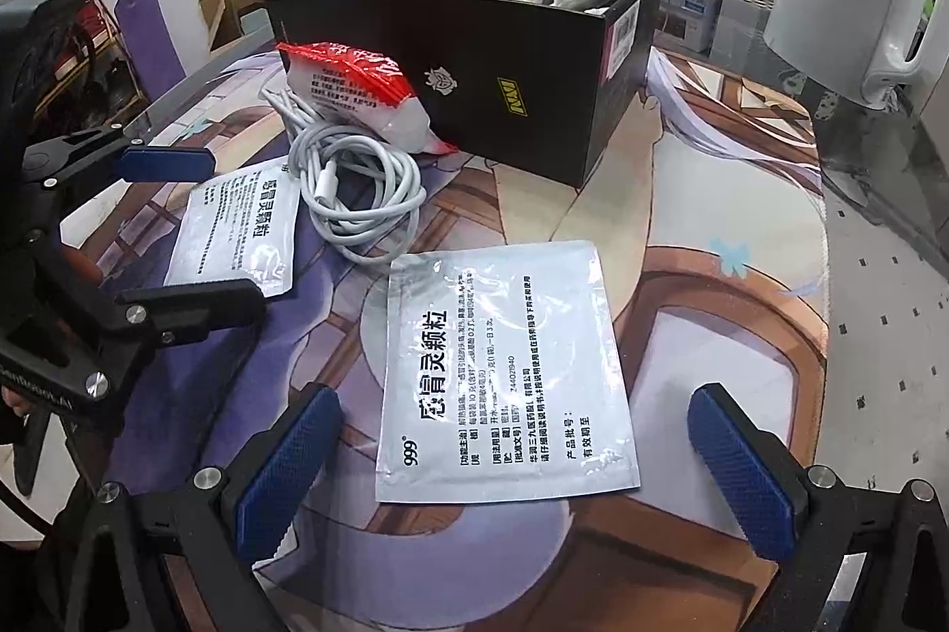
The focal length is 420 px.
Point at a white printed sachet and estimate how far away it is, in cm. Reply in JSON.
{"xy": [505, 399], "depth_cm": 11.3}
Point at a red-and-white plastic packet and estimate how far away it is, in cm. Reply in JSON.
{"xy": [353, 85], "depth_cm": 12.8}
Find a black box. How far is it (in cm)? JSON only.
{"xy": [516, 82], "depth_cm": 13.9}
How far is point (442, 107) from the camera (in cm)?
16.5
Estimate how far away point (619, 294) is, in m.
0.14
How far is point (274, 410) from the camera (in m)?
0.11
